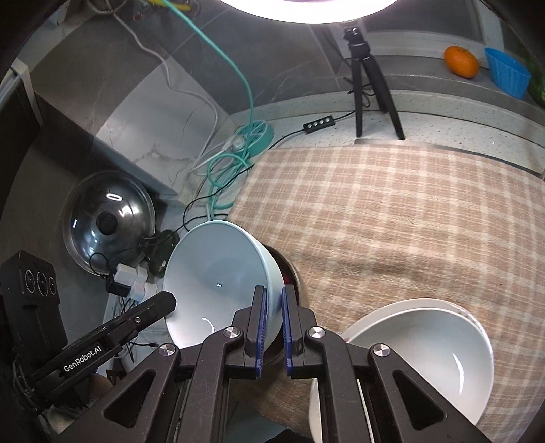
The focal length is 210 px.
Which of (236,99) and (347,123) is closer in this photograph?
(347,123)

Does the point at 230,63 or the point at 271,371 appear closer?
the point at 271,371

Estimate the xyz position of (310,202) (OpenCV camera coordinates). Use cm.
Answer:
(5.3, -5.0, 30.1)

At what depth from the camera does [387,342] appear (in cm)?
16.7

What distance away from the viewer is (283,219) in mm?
314

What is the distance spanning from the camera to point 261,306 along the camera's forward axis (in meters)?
0.10

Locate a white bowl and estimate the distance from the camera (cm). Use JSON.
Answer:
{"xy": [415, 347], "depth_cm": 15.8}

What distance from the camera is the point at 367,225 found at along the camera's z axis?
243 millimetres

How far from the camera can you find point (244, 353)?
0.234 ft

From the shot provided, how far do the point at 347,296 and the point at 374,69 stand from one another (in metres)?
0.32

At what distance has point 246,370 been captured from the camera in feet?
0.21

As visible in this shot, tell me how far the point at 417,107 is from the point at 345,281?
14.42 inches

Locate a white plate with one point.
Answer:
[464, 314]

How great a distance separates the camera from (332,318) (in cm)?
22.4

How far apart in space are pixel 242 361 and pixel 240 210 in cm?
31.5

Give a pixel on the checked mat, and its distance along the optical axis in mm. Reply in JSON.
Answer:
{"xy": [391, 211], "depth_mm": 233}

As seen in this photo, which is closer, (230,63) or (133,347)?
(230,63)

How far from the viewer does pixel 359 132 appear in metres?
0.33

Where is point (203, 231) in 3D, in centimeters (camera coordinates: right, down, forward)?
(-5.3, -0.4, 15.3)

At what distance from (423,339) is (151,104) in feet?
2.14
